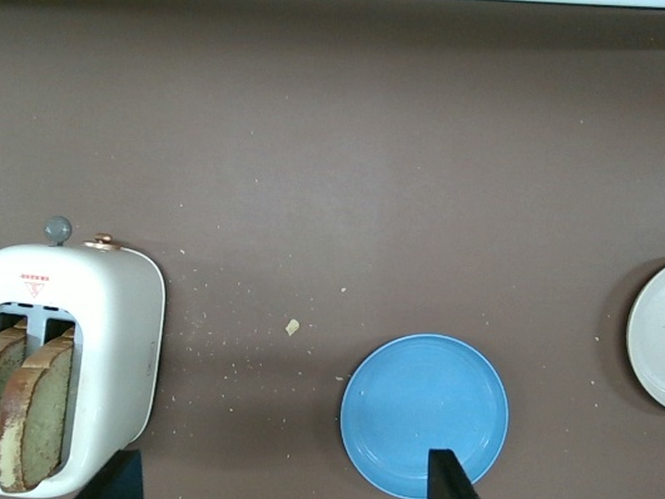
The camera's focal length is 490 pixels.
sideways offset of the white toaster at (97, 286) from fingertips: left by 18.0 cm
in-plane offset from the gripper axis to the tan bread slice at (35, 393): left by 19.8 cm / down by 4.1 cm
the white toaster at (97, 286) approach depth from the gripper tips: 25.6 cm
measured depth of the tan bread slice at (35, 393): 35.6 cm
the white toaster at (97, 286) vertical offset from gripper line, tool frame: up by 3.1 cm
